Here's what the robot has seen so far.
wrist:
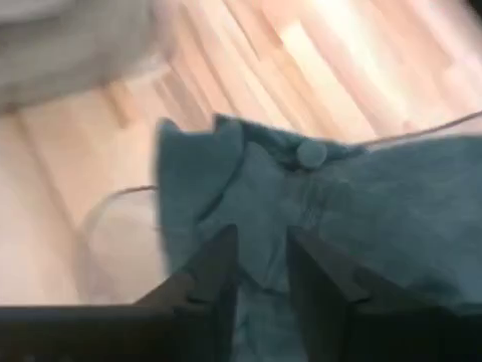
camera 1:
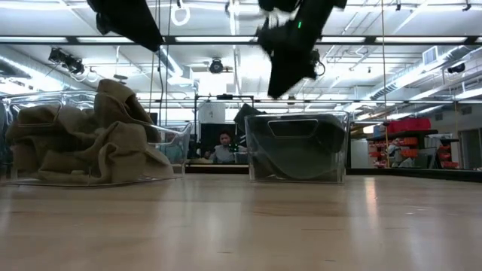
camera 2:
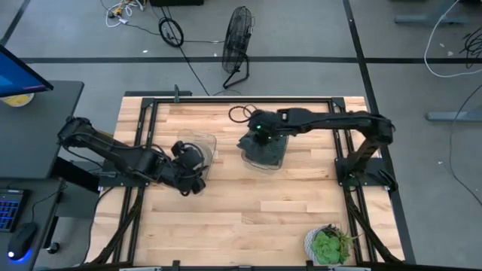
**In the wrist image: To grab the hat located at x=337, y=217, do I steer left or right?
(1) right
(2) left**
(1) right

